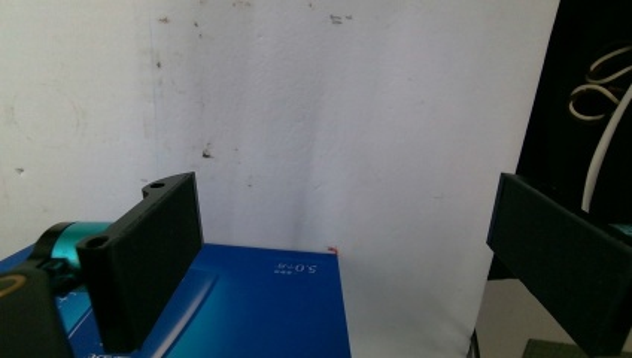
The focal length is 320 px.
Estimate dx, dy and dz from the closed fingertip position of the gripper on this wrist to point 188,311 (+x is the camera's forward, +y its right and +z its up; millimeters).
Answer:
(86, -89, -74)

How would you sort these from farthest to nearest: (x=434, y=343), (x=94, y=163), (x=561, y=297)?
(x=434, y=343), (x=94, y=163), (x=561, y=297)

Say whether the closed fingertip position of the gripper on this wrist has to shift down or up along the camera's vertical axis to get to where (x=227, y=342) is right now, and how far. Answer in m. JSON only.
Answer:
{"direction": "down", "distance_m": 0.083}

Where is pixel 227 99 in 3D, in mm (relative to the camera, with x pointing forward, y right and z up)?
(253, -70, 62)

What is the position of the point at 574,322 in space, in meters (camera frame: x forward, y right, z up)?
(0.069, 0.056, -0.031)

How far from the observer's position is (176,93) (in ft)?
0.82

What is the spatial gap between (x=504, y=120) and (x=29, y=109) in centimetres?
37.8

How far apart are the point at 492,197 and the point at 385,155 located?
10.3 centimetres

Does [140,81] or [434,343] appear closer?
[140,81]

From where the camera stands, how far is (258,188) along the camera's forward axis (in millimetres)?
273

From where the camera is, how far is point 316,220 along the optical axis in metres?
0.28

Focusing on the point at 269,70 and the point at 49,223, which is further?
the point at 49,223

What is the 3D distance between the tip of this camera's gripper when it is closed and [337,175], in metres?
0.16

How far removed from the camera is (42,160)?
0.26 meters

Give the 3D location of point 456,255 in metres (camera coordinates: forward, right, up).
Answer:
(0.293, 0.128, -0.070)

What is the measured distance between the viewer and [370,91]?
25.3 centimetres

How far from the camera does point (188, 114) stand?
0.26 metres

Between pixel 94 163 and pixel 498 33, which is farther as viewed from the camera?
pixel 94 163

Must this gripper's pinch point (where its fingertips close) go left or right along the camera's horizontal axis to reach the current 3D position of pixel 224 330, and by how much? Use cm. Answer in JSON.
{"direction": "left", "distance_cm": 6.3}

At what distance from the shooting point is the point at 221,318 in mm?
196

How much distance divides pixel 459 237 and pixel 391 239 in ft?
0.20

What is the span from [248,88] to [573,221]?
0.23 metres

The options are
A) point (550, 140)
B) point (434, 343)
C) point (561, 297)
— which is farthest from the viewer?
point (550, 140)

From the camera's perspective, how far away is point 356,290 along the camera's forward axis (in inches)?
11.86

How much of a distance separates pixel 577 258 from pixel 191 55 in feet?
0.84

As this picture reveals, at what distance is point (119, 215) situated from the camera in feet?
0.91

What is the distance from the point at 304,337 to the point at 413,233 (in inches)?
5.58
